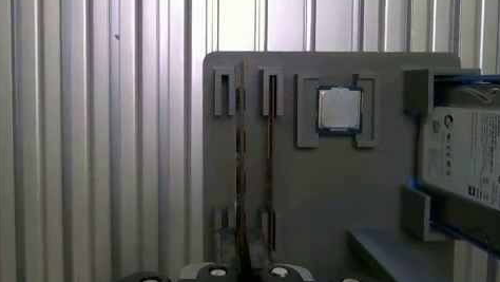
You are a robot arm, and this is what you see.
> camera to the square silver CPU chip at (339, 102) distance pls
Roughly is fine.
It's 32cm away.
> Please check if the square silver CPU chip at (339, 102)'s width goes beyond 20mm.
yes
